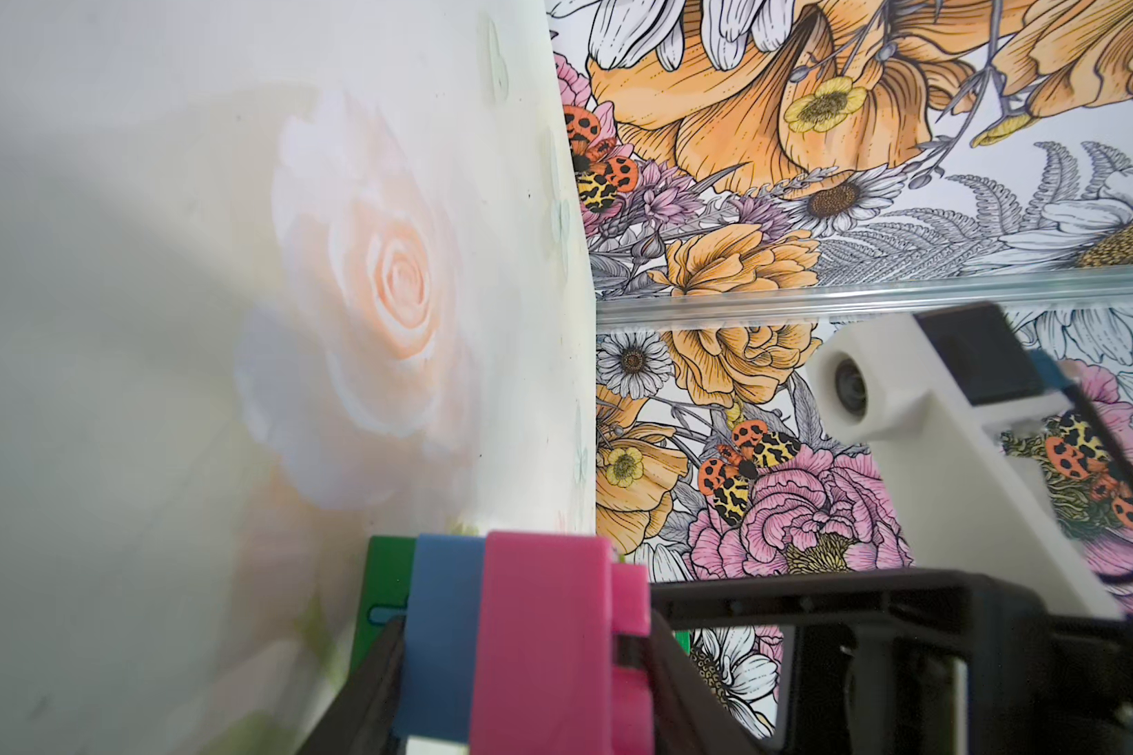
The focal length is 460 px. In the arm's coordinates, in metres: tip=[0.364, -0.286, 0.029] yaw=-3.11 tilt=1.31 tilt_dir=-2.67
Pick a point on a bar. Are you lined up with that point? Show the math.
Bar: pixel (445, 625)
Where the gripper would land if lowered vertically: (401, 620)
Offset right in the image ≈ -0.018 m (measured parallel to the ground, though from here the point appears right of the landing spot)
Offset up in the image ≈ 0.012 m
Image right, in the arm's axes = (cos(yaw), sin(yaw)) = (cos(-3.11), sin(-3.11)) = (-1.000, -0.032)
Image up, in the arm's axes = (-sin(yaw), cos(yaw)) = (0.032, -1.000)
Move = offset right * image right + offset up * image up = -0.018 * (-1.000, -0.032) + 0.012 * (0.032, -1.000) = (0.018, -0.011) m
Target = tip + move = (0.364, -0.286) + (0.018, -0.011) = (0.382, -0.297) m
Length of the move = sqrt(0.018^2 + (-0.011)^2) = 0.021 m
Lined up (within 0.02 m)? 0.021 >= 0.02, so no
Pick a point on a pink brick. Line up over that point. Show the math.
Pink brick: pixel (545, 659)
Where the gripper would land if lowered vertically: (401, 620)
Offset right in the image ≈ -0.021 m (measured parallel to the ground, though from here the point appears right of the landing spot)
Offset up in the image ≈ 0.011 m (measured parallel to the ground, though from here the point appears below the landing spot)
Image right, in the arm's axes = (cos(yaw), sin(yaw)) = (cos(-3.11), sin(-3.11)) = (-1.000, -0.032)
Image up, in the arm's axes = (-sin(yaw), cos(yaw)) = (0.032, -1.000)
Move = offset right * image right + offset up * image up = -0.021 * (-1.000, -0.032) + 0.011 * (0.032, -1.000) = (0.021, -0.010) m
Target = tip + move = (0.364, -0.286) + (0.021, -0.010) = (0.385, -0.296) m
Length of the move = sqrt(0.021^2 + (-0.010)^2) = 0.023 m
Lined up before moving (within 0.02 m)? 0.023 >= 0.02, so no
